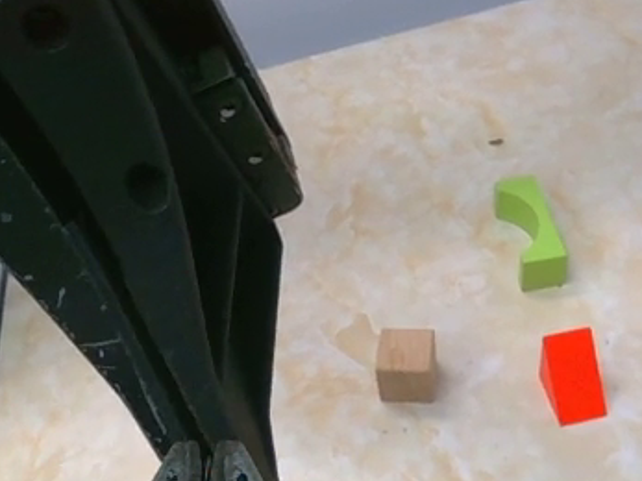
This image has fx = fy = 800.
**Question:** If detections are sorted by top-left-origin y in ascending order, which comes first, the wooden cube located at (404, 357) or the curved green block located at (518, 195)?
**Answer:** the curved green block

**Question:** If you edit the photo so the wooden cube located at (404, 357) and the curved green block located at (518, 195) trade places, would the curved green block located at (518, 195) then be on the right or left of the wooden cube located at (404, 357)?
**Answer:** left

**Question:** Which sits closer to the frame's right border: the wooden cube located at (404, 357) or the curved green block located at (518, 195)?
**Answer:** the curved green block

